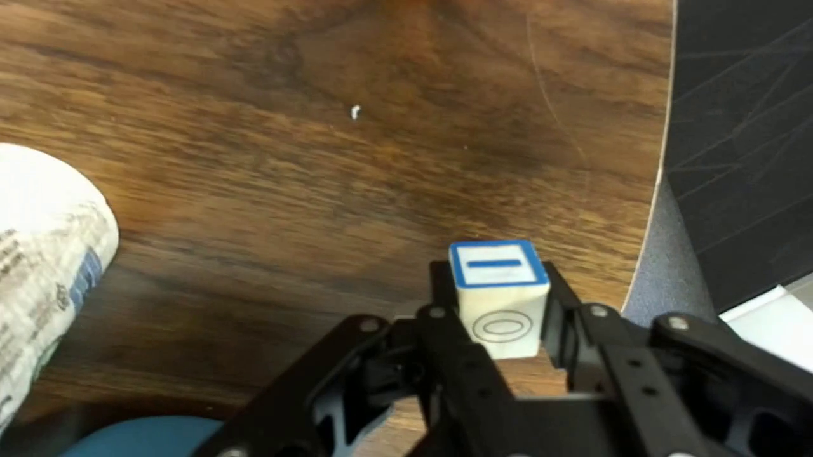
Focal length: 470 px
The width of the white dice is 0.028 m.
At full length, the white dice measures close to 0.039 m.
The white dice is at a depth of 0.147 m.
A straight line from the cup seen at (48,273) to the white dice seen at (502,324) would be 0.135 m long.
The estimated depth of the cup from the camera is 0.135 m.
